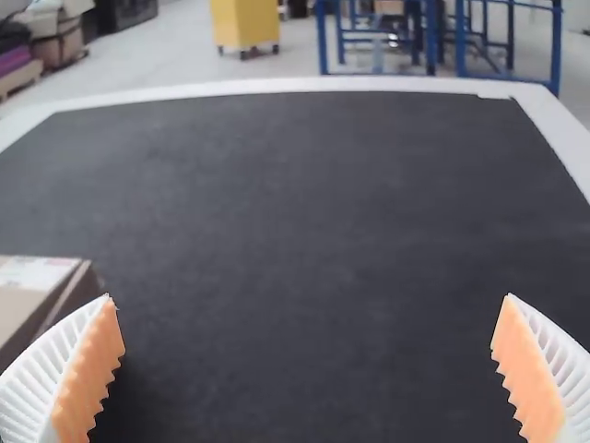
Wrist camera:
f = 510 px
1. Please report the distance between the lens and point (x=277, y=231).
0.521 m
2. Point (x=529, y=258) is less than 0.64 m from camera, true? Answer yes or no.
yes
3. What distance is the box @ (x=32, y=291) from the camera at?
0.282 m
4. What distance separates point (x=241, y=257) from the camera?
0.483 m
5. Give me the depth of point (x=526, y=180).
0.592 m
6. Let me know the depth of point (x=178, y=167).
0.686 m
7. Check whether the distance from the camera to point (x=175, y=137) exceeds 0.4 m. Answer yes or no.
yes
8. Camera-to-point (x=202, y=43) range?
5.450 m
